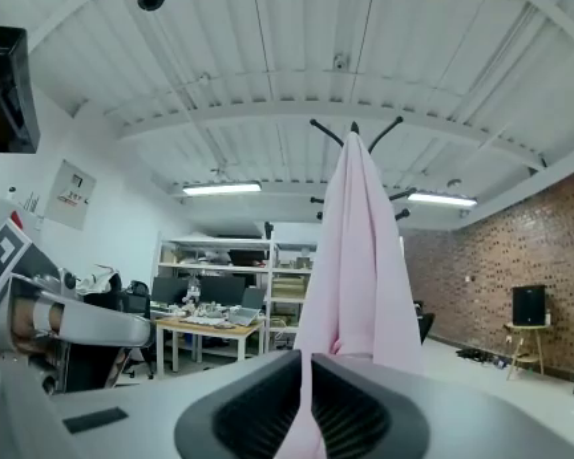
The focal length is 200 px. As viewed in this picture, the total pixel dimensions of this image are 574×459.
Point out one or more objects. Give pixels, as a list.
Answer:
- coat rack (351, 131)

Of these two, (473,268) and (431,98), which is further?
(473,268)

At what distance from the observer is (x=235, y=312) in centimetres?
211.2

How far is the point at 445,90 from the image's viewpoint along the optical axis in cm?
133.2

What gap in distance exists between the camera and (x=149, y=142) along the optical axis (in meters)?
2.364

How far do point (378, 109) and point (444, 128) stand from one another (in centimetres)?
72.2

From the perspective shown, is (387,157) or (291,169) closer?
(387,157)

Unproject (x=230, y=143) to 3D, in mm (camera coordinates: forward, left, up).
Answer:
(2458, 716, 1093)

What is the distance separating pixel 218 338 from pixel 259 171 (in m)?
2.689

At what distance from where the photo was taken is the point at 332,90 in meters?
1.635

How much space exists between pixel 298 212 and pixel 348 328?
11.312 ft

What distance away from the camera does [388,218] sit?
314mm

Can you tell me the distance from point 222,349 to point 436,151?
402.3 cm

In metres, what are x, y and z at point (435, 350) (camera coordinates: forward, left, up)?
(2.775, -2.782, -2.227)

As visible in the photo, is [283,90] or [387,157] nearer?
[283,90]

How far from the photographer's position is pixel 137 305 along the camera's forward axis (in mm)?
1793

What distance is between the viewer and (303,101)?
178.0 centimetres

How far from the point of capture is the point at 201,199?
3900mm
